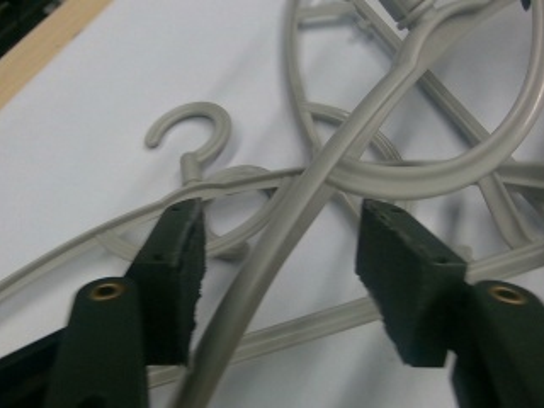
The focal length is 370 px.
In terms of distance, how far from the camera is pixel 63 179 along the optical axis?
260 millimetres

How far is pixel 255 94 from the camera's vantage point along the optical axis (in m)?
0.284

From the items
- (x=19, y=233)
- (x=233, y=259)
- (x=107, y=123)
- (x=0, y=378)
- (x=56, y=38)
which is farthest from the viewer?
(x=56, y=38)

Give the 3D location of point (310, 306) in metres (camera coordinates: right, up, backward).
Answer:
(0.020, -0.055, -0.199)

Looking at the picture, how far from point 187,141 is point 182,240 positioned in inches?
7.76

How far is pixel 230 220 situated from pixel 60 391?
0.185 meters

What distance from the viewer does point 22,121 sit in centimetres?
29.6

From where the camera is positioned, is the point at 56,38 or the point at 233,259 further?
the point at 56,38

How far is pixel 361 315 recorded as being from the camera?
0.192 meters

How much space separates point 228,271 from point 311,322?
5.5cm

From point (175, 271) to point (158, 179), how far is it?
192 millimetres

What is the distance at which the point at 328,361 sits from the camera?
0.185 m

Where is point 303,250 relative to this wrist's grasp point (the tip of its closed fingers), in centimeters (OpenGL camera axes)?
(1.5, -2.0, -10.2)

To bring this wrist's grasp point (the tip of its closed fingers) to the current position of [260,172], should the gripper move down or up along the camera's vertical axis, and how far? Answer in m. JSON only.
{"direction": "up", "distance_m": 0.028}

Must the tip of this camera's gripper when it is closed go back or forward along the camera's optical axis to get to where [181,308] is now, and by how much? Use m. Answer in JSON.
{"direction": "back", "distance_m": 0.040}

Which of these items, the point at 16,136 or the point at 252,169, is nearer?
the point at 252,169

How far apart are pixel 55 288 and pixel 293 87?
208mm

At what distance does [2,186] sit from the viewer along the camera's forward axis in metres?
0.263

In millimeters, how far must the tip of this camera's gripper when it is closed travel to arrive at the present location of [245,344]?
100

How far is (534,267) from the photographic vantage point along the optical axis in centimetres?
17.6

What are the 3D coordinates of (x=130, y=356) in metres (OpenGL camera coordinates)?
(-0.021, -0.022, -0.052)

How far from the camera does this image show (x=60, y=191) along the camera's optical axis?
255 millimetres

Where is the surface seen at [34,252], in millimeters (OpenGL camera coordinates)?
(-156, -32, -232)

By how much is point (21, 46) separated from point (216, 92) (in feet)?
0.904

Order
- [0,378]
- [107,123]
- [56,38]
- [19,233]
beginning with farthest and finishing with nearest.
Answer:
[56,38] > [107,123] > [19,233] > [0,378]

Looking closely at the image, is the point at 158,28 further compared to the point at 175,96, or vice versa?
the point at 158,28

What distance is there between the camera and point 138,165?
25.9cm
